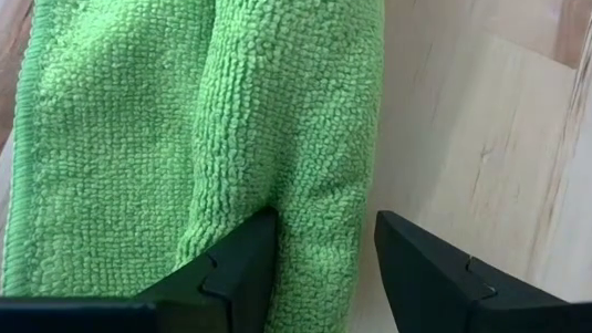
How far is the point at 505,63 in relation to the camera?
0.353 ft

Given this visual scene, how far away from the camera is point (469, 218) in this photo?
0.10m

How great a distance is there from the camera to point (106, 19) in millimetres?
90

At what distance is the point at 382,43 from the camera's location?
0.09 m

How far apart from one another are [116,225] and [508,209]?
0.11 meters

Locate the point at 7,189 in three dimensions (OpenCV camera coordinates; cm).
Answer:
(-7.0, 0.6, 8.7)

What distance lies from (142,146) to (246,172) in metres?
0.03

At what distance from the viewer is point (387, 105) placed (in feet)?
0.34

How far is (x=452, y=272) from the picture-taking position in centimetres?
6.8

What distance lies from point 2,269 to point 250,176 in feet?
0.21

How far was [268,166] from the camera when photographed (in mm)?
89

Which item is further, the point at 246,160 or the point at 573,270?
the point at 573,270

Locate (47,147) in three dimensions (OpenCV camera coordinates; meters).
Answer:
(-0.062, -0.005, 0.088)

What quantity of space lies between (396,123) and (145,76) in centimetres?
7.0

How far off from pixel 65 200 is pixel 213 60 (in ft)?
0.17

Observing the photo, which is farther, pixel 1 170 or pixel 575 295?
pixel 575 295

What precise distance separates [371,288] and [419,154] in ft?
0.13

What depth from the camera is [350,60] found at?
0.296 ft

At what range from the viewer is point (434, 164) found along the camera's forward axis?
104 millimetres

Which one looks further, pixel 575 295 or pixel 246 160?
pixel 575 295

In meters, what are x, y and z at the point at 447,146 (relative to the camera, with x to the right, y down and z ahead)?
(0.045, -0.006, 0.105)
